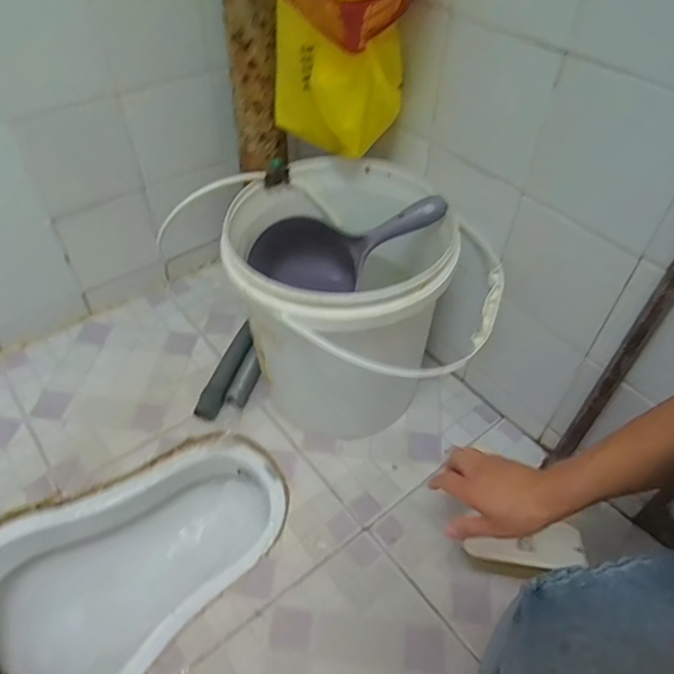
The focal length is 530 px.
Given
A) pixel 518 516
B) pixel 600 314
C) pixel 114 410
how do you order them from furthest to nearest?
pixel 114 410
pixel 600 314
pixel 518 516

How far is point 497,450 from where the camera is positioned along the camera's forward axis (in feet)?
2.577

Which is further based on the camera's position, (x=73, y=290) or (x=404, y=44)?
(x=73, y=290)

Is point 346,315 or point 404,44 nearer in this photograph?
point 346,315

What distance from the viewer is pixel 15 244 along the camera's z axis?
31.22 inches

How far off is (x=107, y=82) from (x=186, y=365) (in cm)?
43.8

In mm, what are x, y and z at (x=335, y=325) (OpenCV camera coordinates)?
(-2, -12, 573)

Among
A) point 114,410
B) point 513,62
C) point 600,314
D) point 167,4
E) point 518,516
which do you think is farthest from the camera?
point 114,410

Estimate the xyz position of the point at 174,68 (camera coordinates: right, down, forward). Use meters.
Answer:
(-0.243, -0.400, 0.786)

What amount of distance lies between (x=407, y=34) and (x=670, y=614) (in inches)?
24.81

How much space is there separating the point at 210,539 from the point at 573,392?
583 millimetres

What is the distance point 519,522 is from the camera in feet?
1.580

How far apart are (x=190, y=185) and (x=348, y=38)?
1.387ft

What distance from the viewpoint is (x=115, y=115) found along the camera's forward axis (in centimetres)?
78.7

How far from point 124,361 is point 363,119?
55.2cm

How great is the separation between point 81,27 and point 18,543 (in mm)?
680

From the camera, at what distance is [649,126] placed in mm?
476

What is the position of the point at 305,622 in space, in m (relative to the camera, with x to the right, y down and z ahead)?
(-0.037, 0.336, 0.620)

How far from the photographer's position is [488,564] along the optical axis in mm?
643

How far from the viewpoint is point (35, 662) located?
2.446ft

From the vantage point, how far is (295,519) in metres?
0.704

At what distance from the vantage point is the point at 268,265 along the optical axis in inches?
31.82

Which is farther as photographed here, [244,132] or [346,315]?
[244,132]
